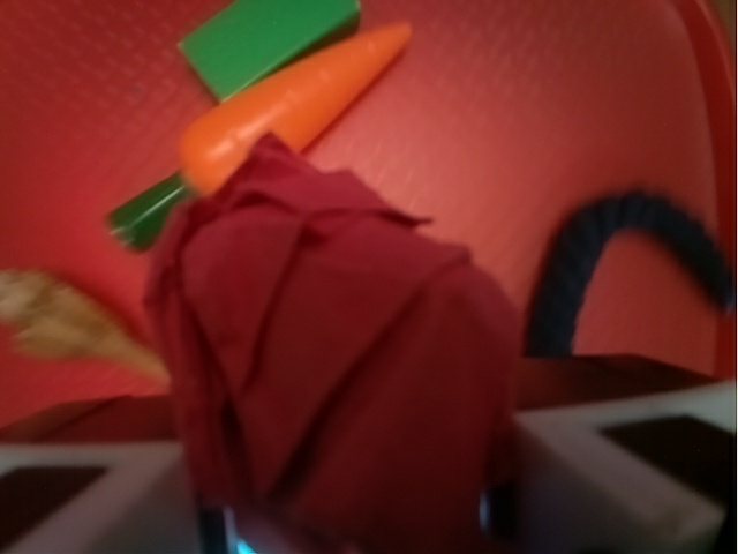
Where along the depth axis is pixel (600, 119), counting from the camera? Measure in cm.
14.9 centimetres

Where along the depth axis is pixel (24, 353), counting from the camera? Measure in cm.
14.8 centimetres

Where along the depth axis is pixel (133, 313), counting from the camera? Measure in cm.
14.9 centimetres

Where along the depth axis is pixel (717, 68), counting from the camera? Measure in cm.
14.6 centimetres

Where along the depth axis is pixel (39, 148), counting from the camera? Measure in cm.
14.0 centimetres

Where along the depth axis is pixel (174, 53), counting from the camera? Measure in cm.
13.8 centimetres

